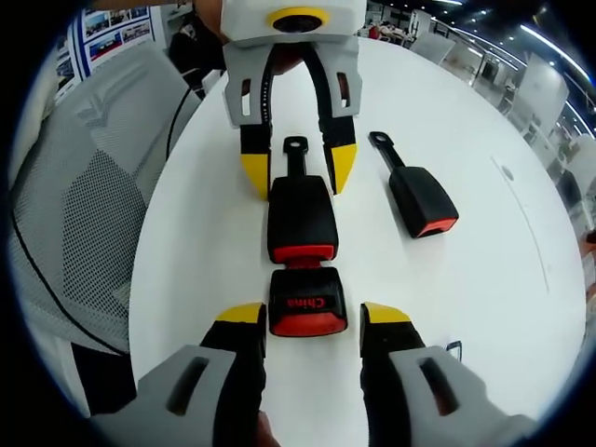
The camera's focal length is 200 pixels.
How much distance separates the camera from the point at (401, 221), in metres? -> 0.18 metres
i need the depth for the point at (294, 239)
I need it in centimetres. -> 13 centimetres
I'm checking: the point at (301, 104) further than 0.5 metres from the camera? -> nope
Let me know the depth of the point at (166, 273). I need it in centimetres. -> 15 centimetres
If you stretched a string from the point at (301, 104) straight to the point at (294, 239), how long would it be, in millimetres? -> 261 millimetres
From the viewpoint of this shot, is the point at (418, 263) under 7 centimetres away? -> nope
